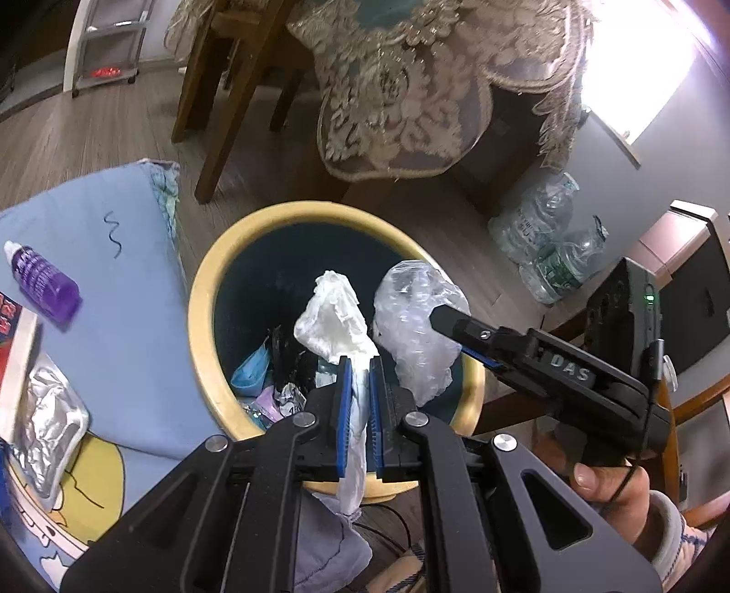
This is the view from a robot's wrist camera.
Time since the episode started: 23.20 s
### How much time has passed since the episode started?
23.20 s have passed since the episode started.

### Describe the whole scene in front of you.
A black gripper is over a round bin with a pale yellow rim and a dark inside, which has some crumpled plastic and other litter in it. To the left is a surface with a blue cover and a few small items on it, and a hand holding a black device is on the right. Behind them are a wooden floor, wooden furniture legs, a hanging lace cloth and some clear plastic bottles.

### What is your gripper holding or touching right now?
A crumpled white tissue or cloth.

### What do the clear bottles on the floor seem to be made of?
They seem to be made of transparent plastic.

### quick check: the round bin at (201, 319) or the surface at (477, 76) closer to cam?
the round bin at (201, 319)

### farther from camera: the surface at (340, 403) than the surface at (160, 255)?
no

